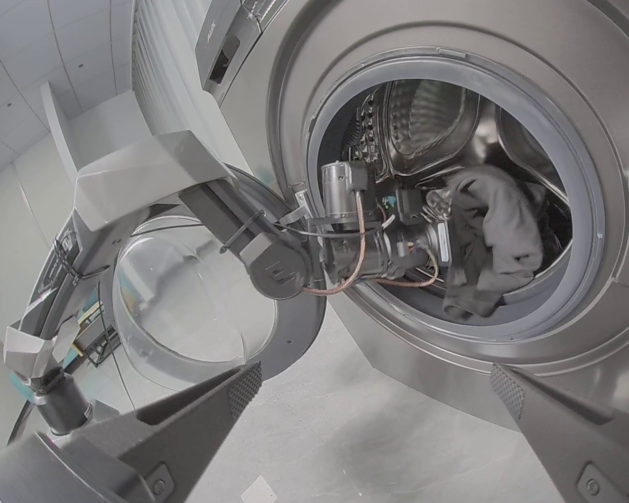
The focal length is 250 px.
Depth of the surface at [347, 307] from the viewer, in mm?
480 millimeters

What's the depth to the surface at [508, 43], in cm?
8.3 centimeters

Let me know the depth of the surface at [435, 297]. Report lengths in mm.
325 millimeters

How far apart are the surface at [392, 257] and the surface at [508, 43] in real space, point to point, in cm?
19.9 centimeters

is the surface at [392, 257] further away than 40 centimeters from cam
no

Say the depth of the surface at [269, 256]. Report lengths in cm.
22.0 centimeters

